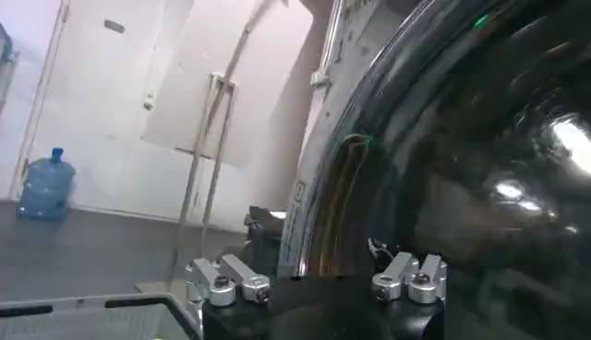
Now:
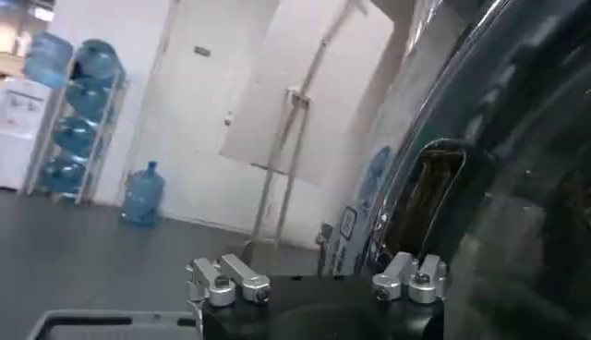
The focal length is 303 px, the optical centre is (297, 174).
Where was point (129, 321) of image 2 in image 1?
[49, 309]
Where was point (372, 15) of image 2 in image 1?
[293, 6]
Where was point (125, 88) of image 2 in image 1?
[13, 60]
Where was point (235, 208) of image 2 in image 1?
[159, 196]
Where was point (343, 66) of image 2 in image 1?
[266, 53]
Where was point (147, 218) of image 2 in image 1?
[54, 212]
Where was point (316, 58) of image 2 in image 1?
[239, 45]
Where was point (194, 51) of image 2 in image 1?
[104, 25]
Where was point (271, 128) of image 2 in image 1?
[196, 113]
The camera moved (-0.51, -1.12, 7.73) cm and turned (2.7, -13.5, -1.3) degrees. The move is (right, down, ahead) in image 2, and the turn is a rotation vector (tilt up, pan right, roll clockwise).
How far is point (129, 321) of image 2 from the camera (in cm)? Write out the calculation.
In image 1: (49, 309)
Lens distortion: small
Corrected for the turn = (49, 309) rotated by (-2.7, 13.5, 1.3) degrees = (144, 301)
Disparity in y = 301 - 321 = -20 px
Pixels from centre = 301 - 174 = 127 px
Depth = (focal length · move down - pixels from centre · move ahead) / disparity = (303 · (-1.12) - 127 · 7.73) / (-20) = (-339.36 - 981.71) / (-20) = -1321.07 / (-20) = 66.1 cm
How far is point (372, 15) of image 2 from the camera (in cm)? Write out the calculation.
In image 1: (293, 6)
Lens distortion: small
Corrected for the turn = (293, 6) rotated by (-2.7, 13.5, 1.3) degrees = (368, 21)
Disparity in y = 21 - 15 = 6 px, too small to triangulate
Estimated depth ≈ 138.2 cm
